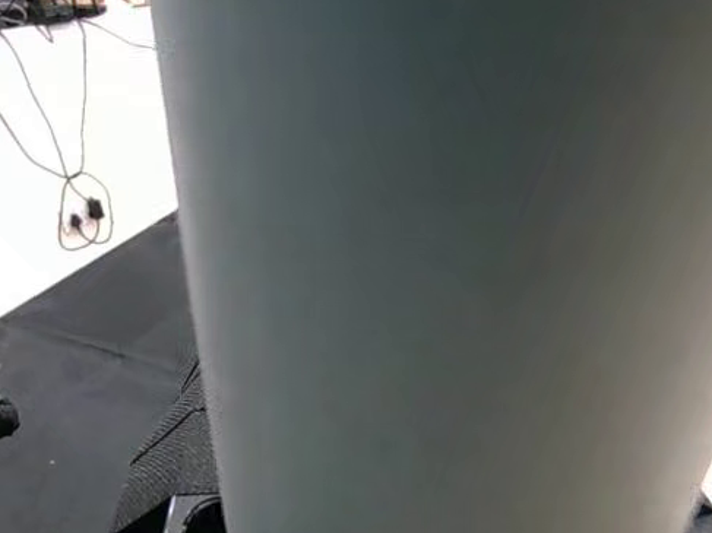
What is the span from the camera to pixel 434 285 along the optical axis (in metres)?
0.043

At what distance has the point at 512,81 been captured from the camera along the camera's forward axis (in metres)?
0.038

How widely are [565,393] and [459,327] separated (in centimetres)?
1.0

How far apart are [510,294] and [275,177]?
0.062 feet

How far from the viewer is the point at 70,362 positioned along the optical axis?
0.479m

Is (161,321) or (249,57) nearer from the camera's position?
(249,57)

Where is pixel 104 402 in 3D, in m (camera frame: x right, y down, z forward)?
(-0.190, 0.103, 0.429)

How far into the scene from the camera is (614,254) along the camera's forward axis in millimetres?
42

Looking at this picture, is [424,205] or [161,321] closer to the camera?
[424,205]

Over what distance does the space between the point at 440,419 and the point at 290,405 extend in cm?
1.3

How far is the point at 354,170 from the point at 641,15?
0.064ft

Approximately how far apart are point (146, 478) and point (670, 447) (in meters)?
0.055

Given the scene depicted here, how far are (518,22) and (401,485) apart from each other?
37 mm

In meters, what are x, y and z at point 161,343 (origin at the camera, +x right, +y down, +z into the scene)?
(-0.169, 0.067, 0.499)

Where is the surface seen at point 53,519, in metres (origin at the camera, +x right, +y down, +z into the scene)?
(-0.179, 0.150, 0.331)

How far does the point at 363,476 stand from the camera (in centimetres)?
5.0

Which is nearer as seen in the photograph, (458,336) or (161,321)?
(458,336)

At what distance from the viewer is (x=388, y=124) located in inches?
1.54

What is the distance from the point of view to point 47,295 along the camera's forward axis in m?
0.591

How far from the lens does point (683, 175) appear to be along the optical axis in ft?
0.135

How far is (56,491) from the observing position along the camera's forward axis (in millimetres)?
350
